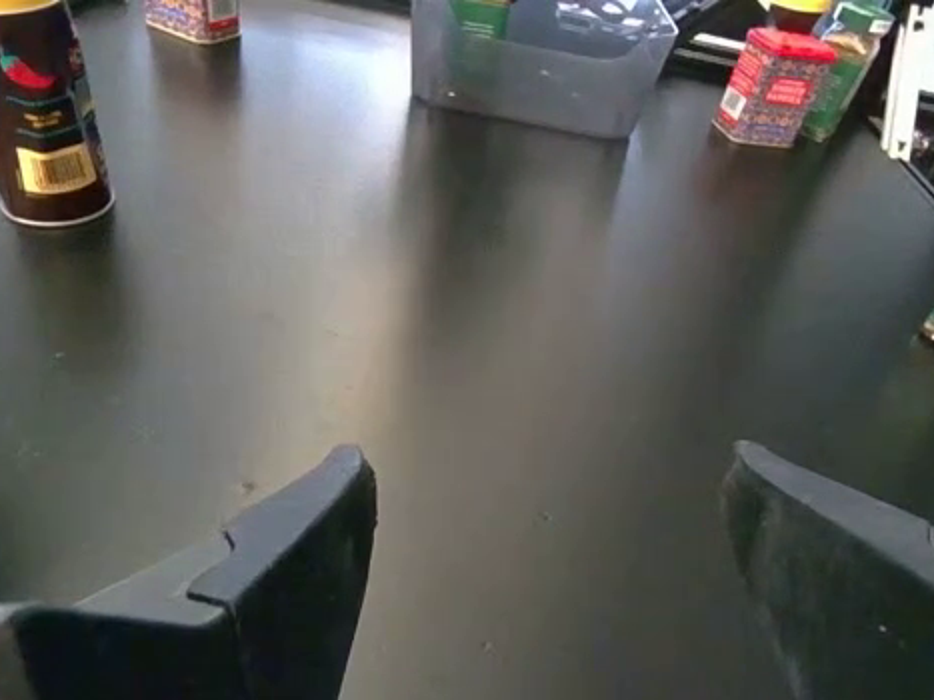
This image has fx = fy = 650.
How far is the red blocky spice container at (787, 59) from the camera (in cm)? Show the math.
Actual size ≈ 8.0 cm
Edge pixels: (733, 72), (809, 103)
Size in the image = √((809 - 733)² + (103 - 72)²) = 82 px
Depth = focal length × actual size / size in the image = 650 × 8.0 / 82 = 63.4 cm
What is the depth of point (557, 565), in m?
0.259
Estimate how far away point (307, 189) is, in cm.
43.8
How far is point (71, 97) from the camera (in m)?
0.324
